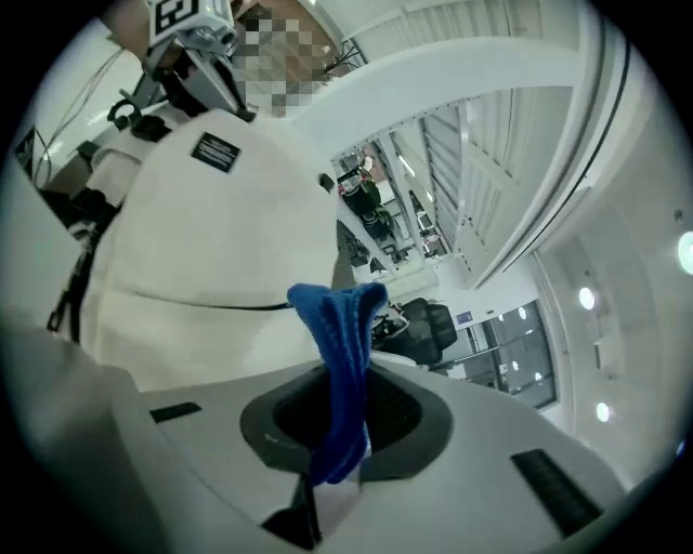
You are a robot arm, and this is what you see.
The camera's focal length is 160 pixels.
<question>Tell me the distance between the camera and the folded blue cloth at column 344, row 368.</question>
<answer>0.085 meters</answer>
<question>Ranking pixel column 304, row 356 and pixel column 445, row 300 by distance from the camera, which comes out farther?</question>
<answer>pixel column 445, row 300</answer>
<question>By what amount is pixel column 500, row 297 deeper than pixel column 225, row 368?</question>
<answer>3.815 meters</answer>
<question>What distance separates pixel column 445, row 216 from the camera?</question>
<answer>1.674 meters</answer>
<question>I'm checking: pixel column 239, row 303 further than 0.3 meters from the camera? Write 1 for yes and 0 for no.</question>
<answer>0</answer>
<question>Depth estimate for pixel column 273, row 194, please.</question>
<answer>0.167 meters</answer>
